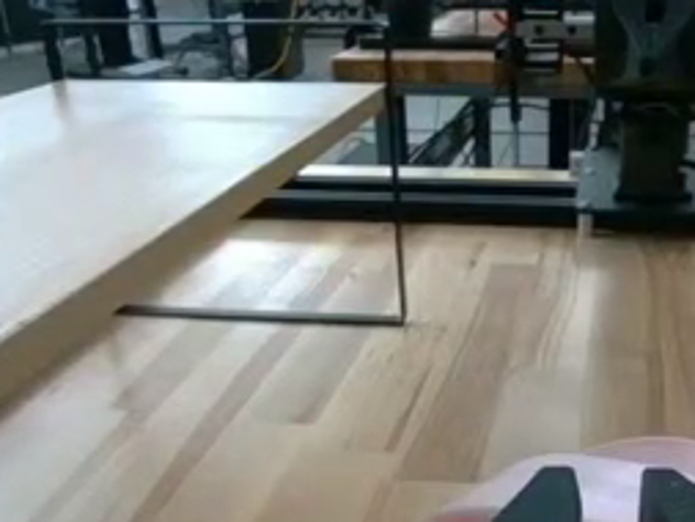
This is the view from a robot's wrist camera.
1. The spot at pixel (567, 504) is how far from the camera in centimeters? Reply in plain English.
I'd say 8.8 cm.
2. Tell me the distance from the viewpoint to the spot at pixel (679, 256). (Unit: centimeters) Reply in plain English.
Approximately 65.8 cm.
3. I need to know which is nearer the camera, the spot at pixel (424, 259) or the spot at pixel (243, 92). Reply in plain English.
The closer one is the spot at pixel (243, 92).
4. In this image, which is closer: the spot at pixel (6, 284) or the spot at pixel (504, 311)? Reply in plain English.
Looks like the spot at pixel (6, 284).
